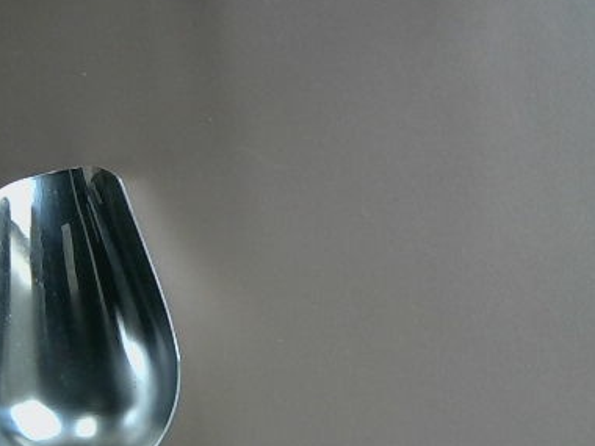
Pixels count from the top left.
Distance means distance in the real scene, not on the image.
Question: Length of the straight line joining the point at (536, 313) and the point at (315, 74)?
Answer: 154 millimetres

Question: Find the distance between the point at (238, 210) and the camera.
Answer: 347 millimetres

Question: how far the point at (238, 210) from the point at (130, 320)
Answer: 72 millimetres

